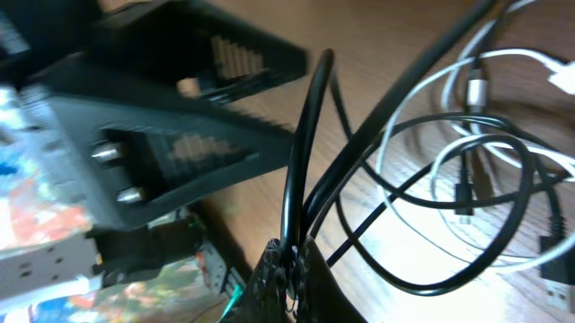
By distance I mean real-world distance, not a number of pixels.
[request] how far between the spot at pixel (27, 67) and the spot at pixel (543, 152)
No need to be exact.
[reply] ~10 inches
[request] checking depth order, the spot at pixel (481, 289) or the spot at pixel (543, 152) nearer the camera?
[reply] the spot at pixel (543, 152)
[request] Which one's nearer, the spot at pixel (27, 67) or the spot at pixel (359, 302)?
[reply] the spot at pixel (27, 67)
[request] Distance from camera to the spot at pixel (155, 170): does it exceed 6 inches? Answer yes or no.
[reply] no
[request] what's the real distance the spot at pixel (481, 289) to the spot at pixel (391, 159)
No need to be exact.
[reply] ~4 inches
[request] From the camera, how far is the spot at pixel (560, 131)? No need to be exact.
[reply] ~7 inches
